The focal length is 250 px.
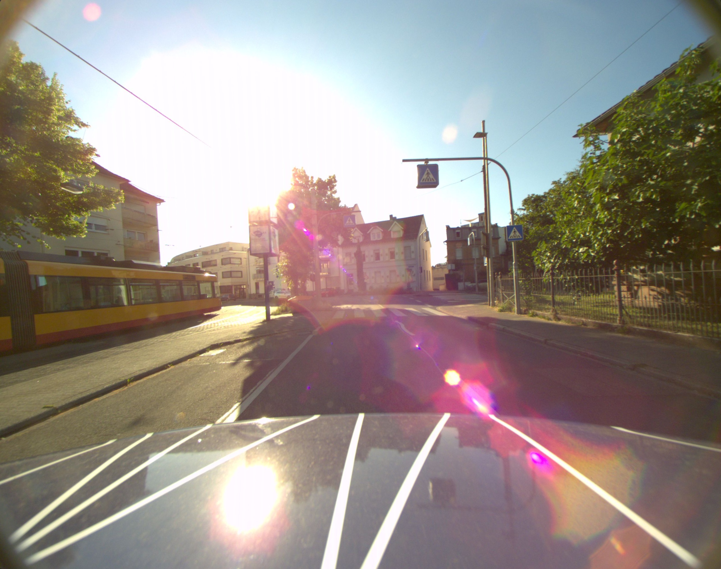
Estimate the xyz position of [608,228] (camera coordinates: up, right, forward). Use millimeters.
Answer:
(1424, 6004, 6165)

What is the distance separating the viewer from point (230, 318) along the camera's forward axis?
664 inches

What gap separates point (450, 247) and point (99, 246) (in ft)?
139

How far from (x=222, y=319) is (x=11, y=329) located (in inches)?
344

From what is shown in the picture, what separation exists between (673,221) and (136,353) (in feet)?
44.8

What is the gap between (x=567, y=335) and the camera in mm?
6767

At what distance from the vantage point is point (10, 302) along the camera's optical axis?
7.53m

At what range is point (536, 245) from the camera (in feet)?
35.7

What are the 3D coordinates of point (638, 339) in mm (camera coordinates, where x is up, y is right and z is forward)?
(-1132, 5989, 5474)

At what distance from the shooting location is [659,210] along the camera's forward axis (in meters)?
5.28

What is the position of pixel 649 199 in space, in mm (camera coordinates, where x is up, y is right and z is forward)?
(1602, 5270, 4643)

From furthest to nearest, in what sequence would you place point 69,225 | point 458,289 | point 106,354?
point 458,289 > point 69,225 > point 106,354

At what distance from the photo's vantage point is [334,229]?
66.6 ft

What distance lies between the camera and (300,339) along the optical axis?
26.4 ft

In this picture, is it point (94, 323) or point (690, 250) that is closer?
point (690, 250)

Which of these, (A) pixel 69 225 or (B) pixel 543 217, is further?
(B) pixel 543 217

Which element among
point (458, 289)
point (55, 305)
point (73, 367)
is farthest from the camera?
point (458, 289)

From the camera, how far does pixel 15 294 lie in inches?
300

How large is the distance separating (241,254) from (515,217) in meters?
53.7

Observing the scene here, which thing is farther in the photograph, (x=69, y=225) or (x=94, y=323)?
(x=69, y=225)

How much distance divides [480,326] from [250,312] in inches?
674

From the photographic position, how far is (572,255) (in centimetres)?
719

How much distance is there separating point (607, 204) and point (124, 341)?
16225 millimetres
